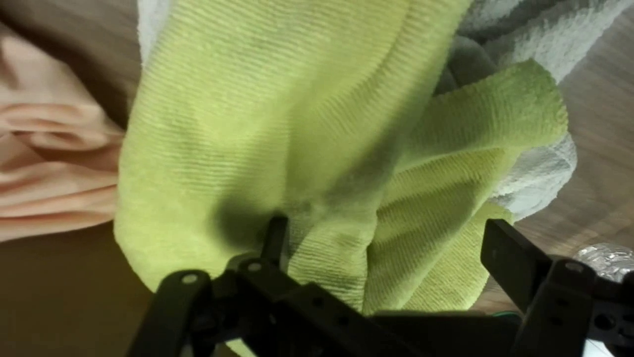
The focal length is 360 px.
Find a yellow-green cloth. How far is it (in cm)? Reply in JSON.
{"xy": [291, 124], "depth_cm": 12.7}
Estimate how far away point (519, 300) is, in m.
0.131
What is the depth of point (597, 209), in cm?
27.6
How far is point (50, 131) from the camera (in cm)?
15.8
